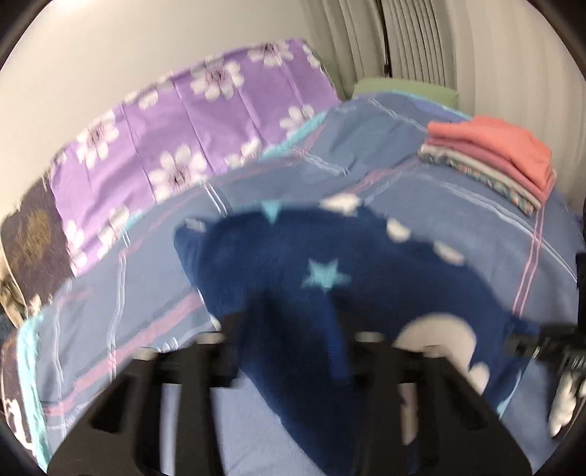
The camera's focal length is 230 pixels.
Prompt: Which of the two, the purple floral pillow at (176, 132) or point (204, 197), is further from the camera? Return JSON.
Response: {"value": "purple floral pillow at (176, 132)"}

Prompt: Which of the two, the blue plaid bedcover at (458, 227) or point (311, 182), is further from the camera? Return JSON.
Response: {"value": "point (311, 182)"}

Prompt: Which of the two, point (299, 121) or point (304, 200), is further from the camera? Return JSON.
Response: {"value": "point (299, 121)"}

